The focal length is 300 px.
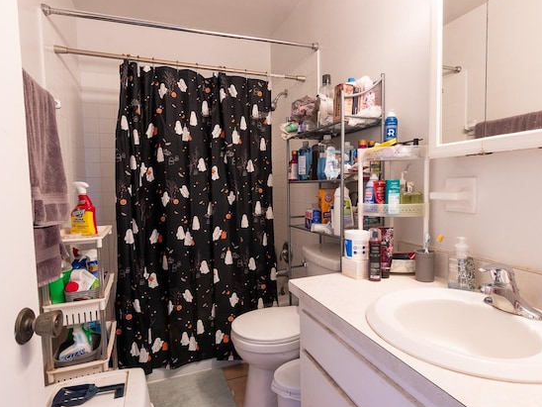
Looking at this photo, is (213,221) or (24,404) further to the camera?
(213,221)

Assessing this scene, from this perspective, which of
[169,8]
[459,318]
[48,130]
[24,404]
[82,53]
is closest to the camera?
[24,404]

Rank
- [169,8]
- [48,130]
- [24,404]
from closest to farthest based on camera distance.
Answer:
[24,404]
[48,130]
[169,8]

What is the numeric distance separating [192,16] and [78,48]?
83 centimetres

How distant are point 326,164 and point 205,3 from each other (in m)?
1.50

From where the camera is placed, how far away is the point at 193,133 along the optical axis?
5.95ft

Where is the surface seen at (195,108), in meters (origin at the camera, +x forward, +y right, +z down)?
(1.82, -0.45, -0.57)

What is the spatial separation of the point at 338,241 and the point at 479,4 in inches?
44.7

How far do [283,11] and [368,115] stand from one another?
1358 millimetres

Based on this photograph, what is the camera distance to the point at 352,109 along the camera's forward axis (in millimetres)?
1312

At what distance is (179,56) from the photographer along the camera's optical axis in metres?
2.38

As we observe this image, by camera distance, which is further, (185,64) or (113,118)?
(113,118)

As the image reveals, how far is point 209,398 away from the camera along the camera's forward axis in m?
1.70

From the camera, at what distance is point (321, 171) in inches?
59.0

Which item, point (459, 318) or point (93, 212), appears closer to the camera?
point (459, 318)

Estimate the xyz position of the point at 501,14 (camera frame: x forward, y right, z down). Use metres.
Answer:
(0.85, 0.66, -0.54)

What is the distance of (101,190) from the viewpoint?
2.26 meters

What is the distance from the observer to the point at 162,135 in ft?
5.81

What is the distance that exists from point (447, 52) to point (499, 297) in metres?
0.77

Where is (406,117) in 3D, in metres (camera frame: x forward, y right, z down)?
(1.24, 0.56, -0.35)

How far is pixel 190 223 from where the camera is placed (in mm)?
1850

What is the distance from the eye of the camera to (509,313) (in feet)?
2.43

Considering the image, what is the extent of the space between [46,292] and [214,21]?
2073mm
